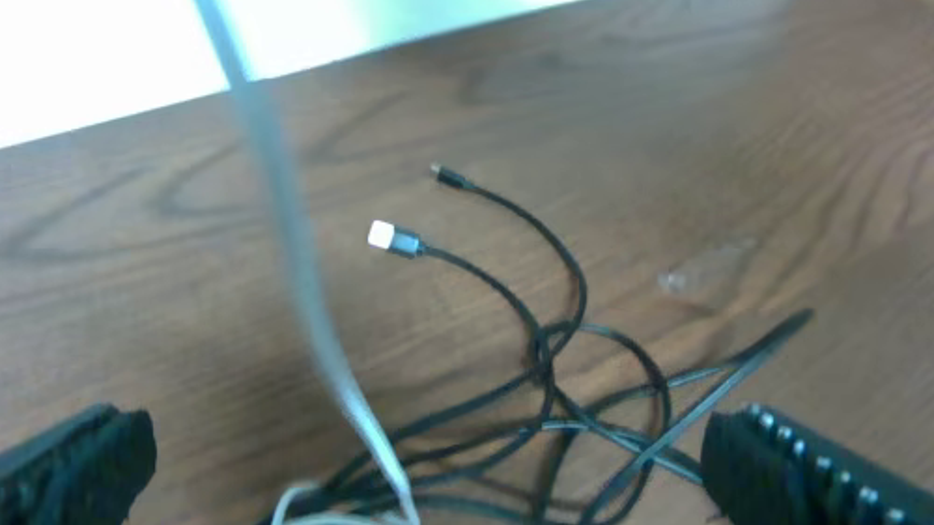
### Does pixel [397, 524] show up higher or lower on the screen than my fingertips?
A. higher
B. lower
B

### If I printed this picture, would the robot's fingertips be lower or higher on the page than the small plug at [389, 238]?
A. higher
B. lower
B

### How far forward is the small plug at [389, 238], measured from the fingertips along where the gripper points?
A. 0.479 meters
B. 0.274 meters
B

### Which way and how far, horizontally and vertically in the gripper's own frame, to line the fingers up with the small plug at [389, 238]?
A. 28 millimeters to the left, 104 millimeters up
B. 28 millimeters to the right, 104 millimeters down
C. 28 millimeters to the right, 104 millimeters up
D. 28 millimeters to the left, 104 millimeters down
D

